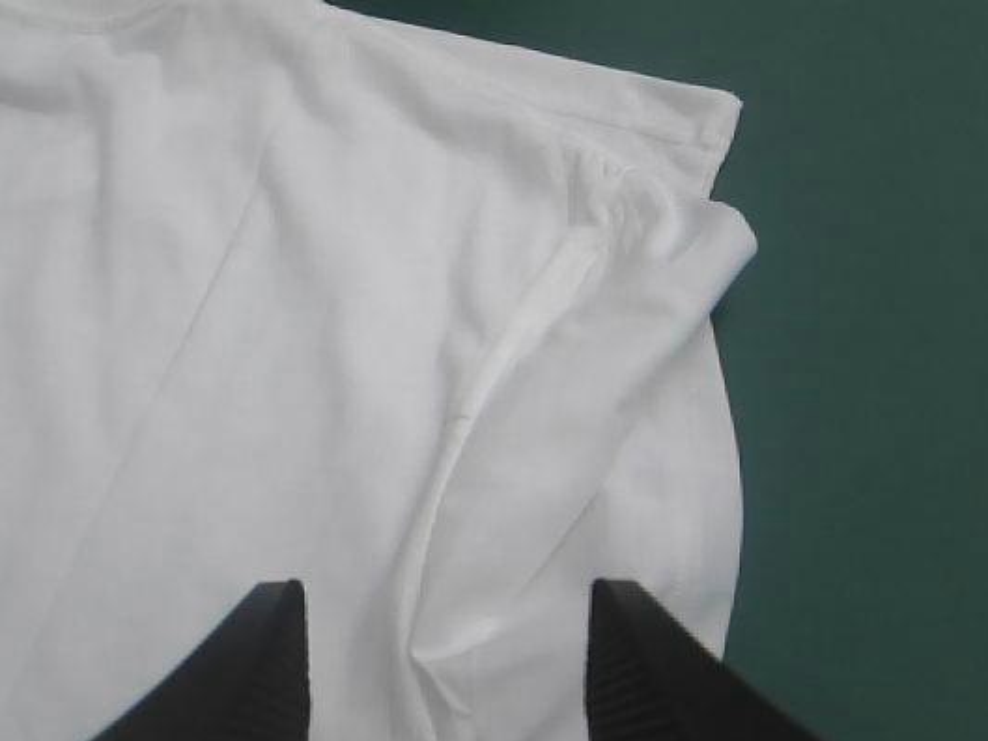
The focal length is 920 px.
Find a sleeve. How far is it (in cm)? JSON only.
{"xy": [594, 467], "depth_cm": 29.2}
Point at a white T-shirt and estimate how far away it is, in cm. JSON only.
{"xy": [230, 293], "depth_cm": 32.9}
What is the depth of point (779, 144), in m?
0.328
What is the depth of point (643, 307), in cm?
31.0
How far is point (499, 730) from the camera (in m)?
0.255
